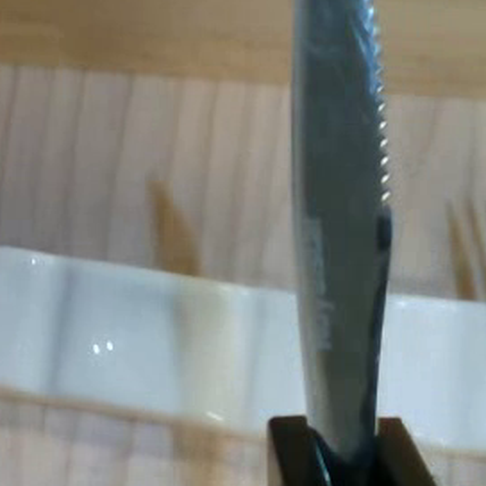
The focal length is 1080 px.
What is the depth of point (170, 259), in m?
0.348
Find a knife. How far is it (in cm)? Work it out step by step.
Position in the image: (336, 81)
Opposite edges: (296, 212), (389, 209)
Size in pixels = √((389 − 296)² + (212 − 209)²) = 93 px
Real size ≈ 1.4 cm
Depth = focal length × real size ÷ size in pixels = 1080 × 1.4 ÷ 93 = 16.3 cm
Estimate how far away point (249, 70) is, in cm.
35.3
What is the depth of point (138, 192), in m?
0.355
